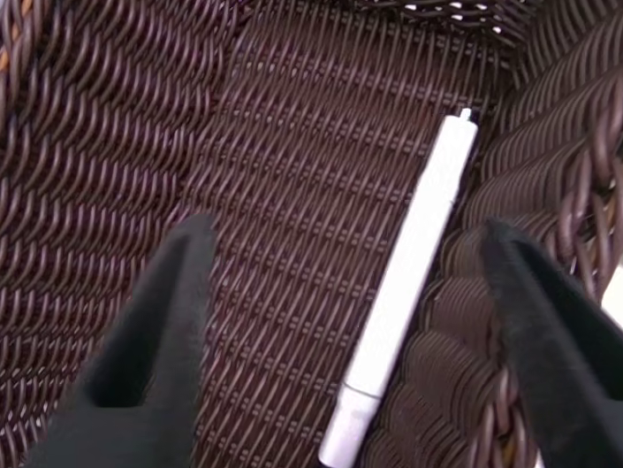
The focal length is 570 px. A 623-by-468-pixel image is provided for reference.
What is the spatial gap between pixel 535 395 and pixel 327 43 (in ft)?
0.666

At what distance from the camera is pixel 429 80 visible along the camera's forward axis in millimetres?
249

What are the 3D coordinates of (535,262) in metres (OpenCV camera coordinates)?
(0.044, 0.006, 0.112)

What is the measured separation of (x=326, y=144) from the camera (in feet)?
0.848

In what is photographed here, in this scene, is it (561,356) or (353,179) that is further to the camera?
(353,179)

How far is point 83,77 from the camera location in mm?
211

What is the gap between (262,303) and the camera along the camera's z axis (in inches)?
10.12

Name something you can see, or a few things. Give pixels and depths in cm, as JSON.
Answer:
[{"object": "white marker", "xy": [403, 284], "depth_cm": 23.6}, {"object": "dark basket", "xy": [28, 224], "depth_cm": 21.2}]

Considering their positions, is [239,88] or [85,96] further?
[239,88]

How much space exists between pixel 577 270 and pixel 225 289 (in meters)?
0.162

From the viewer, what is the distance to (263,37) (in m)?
0.270

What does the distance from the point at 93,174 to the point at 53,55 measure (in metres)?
0.049

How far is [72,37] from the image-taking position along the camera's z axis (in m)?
0.201

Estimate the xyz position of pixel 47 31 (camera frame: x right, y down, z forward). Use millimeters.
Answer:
(-90, -69, 194)

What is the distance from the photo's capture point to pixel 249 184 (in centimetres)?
26.5

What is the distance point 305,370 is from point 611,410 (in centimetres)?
17.7

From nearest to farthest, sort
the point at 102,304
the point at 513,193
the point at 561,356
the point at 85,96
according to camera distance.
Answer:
the point at 561,356 < the point at 513,193 < the point at 85,96 < the point at 102,304

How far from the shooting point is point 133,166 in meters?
0.246
